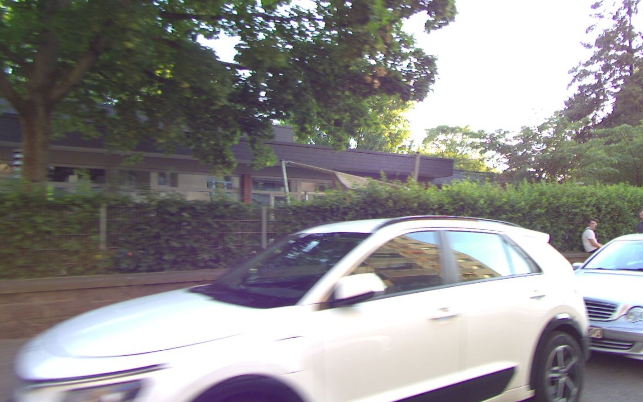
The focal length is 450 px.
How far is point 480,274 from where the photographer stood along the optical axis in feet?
10.7

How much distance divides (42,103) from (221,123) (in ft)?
11.4

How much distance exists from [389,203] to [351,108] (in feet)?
8.28

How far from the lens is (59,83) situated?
698cm

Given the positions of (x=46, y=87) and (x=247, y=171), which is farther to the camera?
(x=247, y=171)

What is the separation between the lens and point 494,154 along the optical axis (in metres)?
18.1

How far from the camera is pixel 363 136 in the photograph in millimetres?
54519

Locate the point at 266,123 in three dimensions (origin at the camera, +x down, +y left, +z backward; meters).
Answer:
(-1.70, 1.26, -10.30)

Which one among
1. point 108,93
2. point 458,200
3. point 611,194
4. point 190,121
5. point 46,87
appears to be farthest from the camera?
point 611,194

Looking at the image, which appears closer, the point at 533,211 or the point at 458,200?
the point at 458,200

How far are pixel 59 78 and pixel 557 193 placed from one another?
459 inches

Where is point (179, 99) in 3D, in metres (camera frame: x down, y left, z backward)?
(-1.99, 2.89, -9.23)

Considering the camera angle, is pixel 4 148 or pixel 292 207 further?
pixel 4 148

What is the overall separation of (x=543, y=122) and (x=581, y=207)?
5080 mm

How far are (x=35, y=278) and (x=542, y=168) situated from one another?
671 inches

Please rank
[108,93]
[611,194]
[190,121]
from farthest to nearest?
[611,194]
[190,121]
[108,93]

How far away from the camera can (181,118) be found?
25.8 ft

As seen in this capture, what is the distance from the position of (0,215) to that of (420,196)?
7355 mm

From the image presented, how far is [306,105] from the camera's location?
33.4 ft

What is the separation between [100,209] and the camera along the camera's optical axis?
6662mm

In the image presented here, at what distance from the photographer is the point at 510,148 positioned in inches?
681

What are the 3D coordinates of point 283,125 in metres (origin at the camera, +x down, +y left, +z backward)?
(-3.54, 1.84, -22.04)

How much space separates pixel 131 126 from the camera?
7.99m
